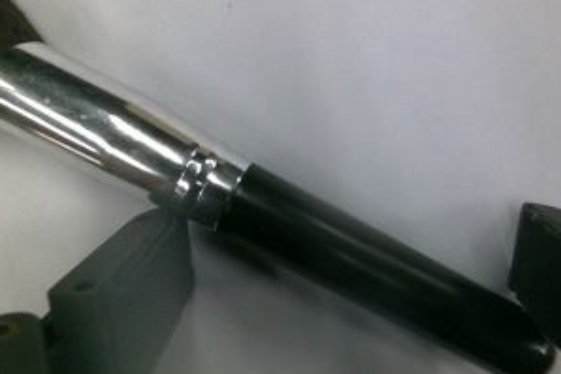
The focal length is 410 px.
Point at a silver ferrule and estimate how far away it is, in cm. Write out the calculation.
Position in the image: (51, 102)
Opposite edges: (93, 167), (130, 91)
Size in pixels = sqrt((130 - 93)**2 + (167 - 91)**2) = 85 px
Actual size ~ 1.8 cm
Distance from the camera = focal length * actual size / size in pixels = 410 * 1.8 / 85 = 8.7 cm
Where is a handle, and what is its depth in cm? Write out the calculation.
Position in the image: (337, 250)
Opposite edges: (234, 196), (550, 363)
Size in pixels = sqrt((550 - 234)**2 + (363 - 196)**2) = 357 px
Actual size ~ 7.0 cm
Distance from the camera = focal length * actual size / size in pixels = 410 * 7.0 / 357 = 8.0 cm
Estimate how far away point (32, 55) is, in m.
0.085
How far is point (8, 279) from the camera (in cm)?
10.2
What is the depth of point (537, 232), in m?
0.079
